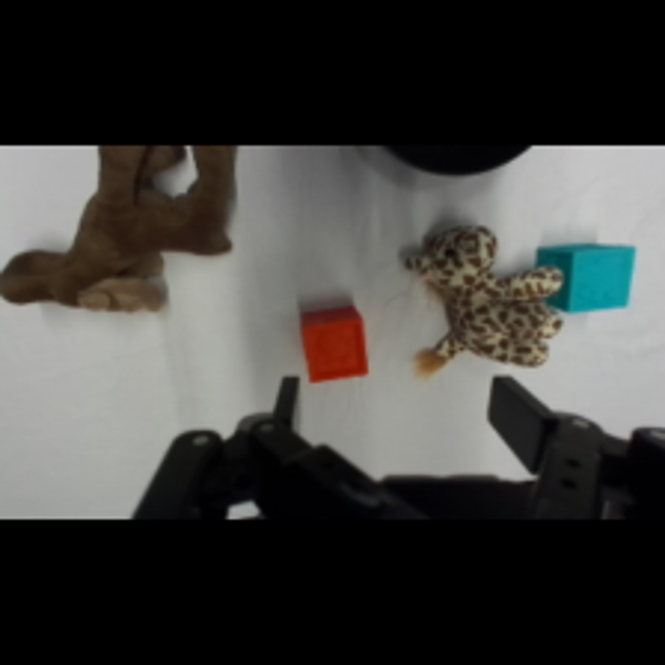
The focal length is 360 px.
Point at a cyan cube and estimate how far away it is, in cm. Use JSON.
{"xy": [589, 277], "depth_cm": 32.2}
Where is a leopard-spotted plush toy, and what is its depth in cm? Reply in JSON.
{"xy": [482, 304], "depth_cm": 31.8}
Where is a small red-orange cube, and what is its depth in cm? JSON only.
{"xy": [333, 342], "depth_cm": 32.6}
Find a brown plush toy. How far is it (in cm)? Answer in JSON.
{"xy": [135, 230], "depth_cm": 28.4}
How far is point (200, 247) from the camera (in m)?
0.322
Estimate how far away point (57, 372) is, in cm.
37.2
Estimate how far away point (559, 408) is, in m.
0.420
